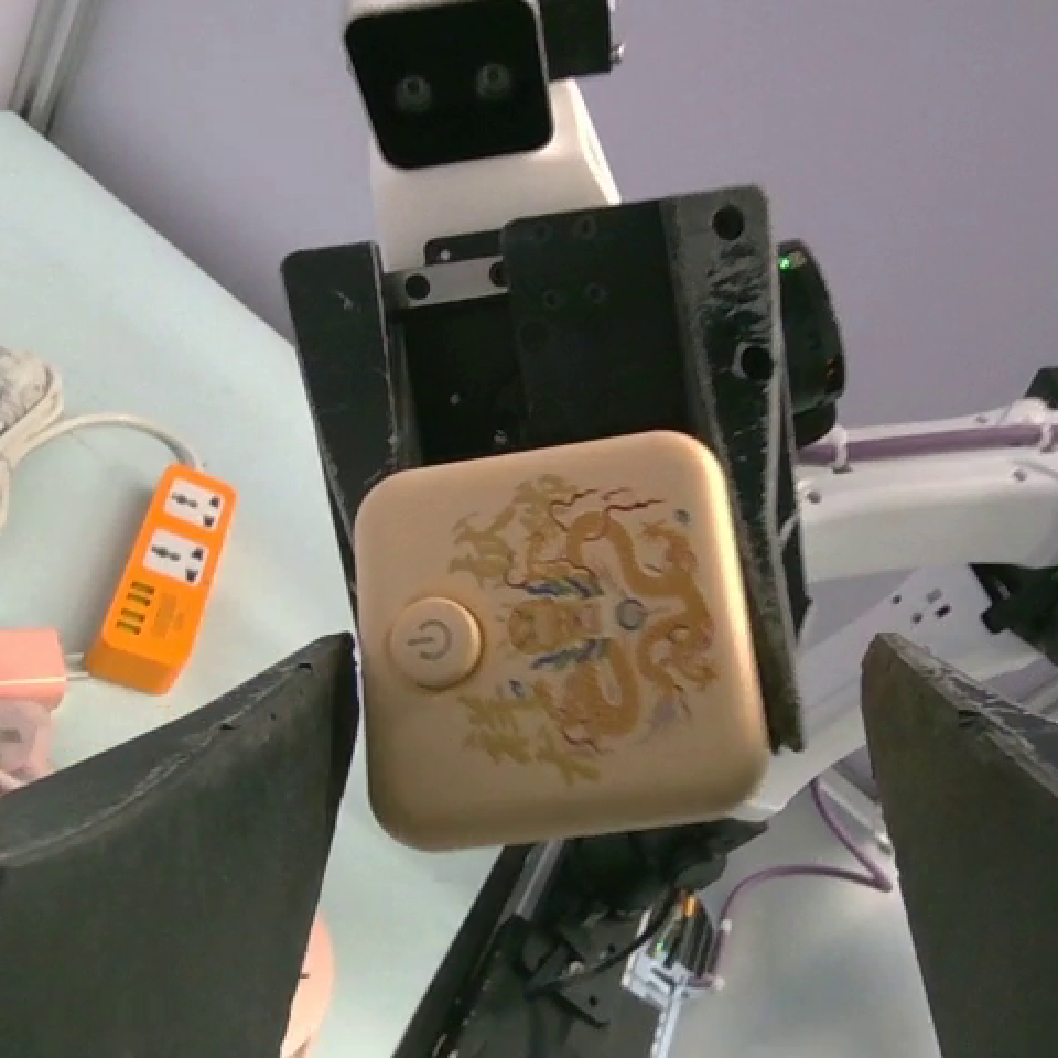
Gust hitting the orange strip on its centre-facing side: would it move left or right in the photo?
left
Would a gripper nudging the orange strip straight to the image's vertical midline push it left or right?
right
